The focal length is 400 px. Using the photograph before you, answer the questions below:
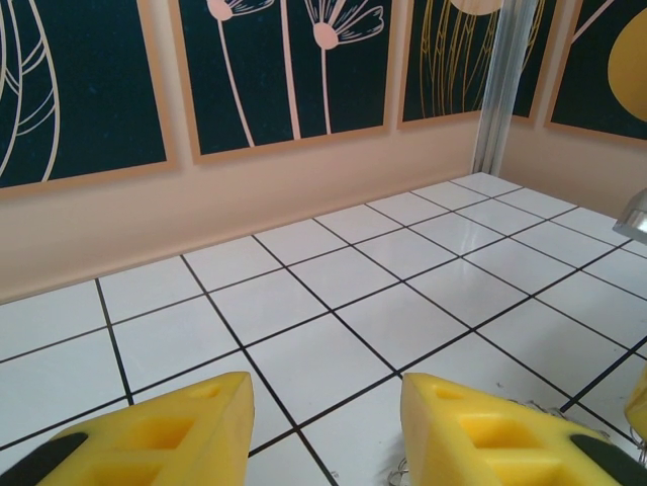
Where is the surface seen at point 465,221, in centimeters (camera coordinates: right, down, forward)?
(21.7, -3.6, 60.3)

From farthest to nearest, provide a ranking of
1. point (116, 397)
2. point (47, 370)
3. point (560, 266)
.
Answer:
point (560, 266) > point (47, 370) > point (116, 397)

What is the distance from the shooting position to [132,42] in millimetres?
427

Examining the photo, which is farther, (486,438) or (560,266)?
(560,266)

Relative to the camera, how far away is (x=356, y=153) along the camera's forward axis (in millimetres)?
654

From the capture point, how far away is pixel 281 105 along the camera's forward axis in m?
0.550

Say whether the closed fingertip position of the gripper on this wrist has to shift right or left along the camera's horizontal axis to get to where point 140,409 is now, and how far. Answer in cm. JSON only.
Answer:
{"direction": "left", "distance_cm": 3.4}

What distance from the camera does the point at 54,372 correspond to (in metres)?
0.344

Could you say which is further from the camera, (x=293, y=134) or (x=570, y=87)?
(x=570, y=87)

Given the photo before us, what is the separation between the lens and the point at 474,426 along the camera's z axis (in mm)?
71

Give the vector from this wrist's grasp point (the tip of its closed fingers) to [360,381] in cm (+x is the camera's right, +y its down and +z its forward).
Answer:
(3.1, 8.1, 24.4)

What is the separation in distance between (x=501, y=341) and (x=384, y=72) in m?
0.442

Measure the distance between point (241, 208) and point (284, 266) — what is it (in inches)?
5.40

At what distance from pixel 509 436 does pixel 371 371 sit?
0.286 meters

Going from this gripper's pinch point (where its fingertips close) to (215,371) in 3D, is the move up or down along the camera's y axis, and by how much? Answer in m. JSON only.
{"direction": "down", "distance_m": 0.075}

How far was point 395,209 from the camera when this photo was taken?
639mm

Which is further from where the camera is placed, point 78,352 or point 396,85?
point 396,85

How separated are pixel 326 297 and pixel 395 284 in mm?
85

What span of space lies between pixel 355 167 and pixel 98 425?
2.050 ft

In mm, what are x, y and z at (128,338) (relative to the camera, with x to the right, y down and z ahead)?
(-184, 89, 380)

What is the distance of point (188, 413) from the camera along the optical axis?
0.071m

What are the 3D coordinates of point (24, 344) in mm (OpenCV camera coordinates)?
(-280, 94, 373)

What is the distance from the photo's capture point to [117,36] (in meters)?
0.418

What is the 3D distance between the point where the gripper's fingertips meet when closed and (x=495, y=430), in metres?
0.037

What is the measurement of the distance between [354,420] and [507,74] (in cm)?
70.5

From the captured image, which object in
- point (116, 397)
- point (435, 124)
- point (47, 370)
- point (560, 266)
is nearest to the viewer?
point (116, 397)

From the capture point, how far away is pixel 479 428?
0.233 feet
